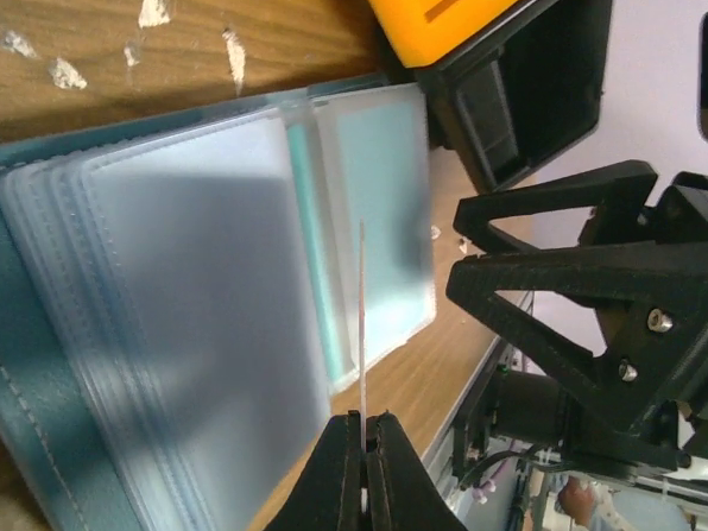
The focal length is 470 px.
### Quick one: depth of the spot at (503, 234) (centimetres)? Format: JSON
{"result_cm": 20.4}

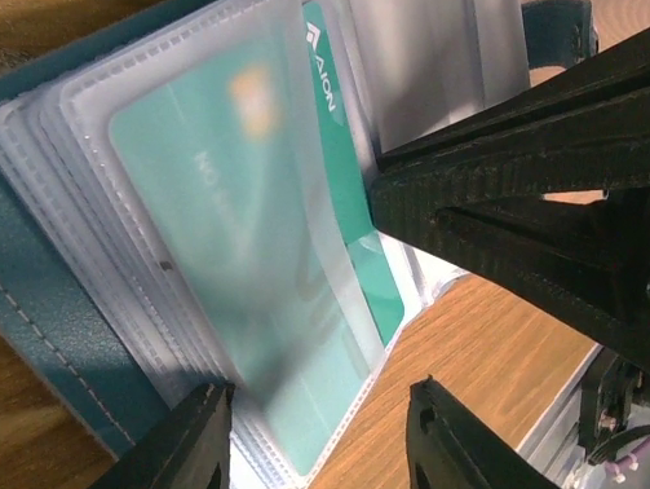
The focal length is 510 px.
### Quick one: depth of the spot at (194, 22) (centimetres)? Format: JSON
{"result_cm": 7.7}

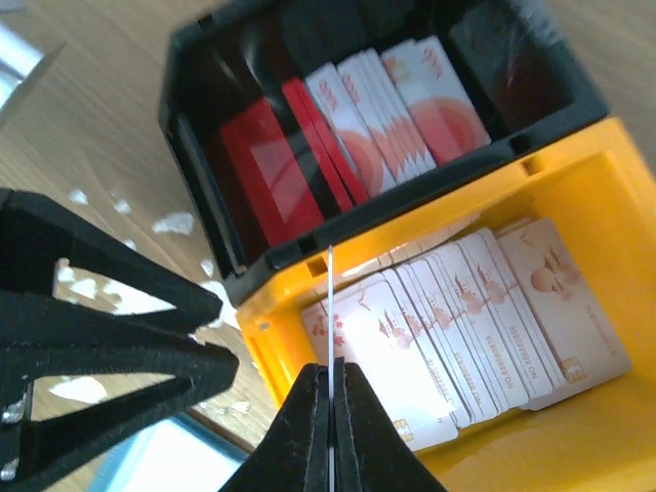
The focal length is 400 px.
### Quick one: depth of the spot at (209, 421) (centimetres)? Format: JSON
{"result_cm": 23.5}

